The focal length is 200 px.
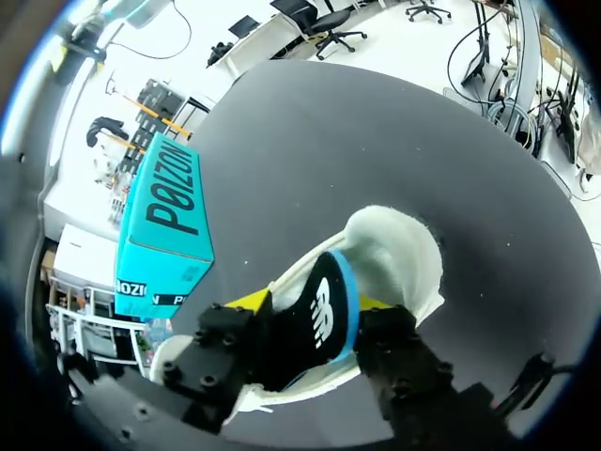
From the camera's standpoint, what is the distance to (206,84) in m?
2.019

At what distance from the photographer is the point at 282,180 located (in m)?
0.272

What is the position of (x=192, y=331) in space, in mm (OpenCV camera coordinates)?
(-225, 220, 305)

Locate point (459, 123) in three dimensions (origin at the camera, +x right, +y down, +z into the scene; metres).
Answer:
(0.177, -0.112, 0.153)

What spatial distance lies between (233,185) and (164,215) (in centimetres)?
13.8

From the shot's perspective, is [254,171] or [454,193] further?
[254,171]

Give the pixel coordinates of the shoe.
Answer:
[399, 264]

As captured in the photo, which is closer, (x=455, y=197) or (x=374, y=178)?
(x=455, y=197)

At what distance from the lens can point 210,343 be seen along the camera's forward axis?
0.205 ft

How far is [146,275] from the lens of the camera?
0.239m

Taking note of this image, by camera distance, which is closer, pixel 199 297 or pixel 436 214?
pixel 436 214

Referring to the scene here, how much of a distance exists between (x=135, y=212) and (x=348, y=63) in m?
2.042

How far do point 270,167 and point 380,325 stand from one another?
27.2cm

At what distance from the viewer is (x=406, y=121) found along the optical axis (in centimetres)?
19.2

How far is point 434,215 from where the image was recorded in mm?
154

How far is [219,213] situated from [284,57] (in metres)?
3.157

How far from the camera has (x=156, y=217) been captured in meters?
0.256

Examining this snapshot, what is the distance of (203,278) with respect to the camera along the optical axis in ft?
1.042
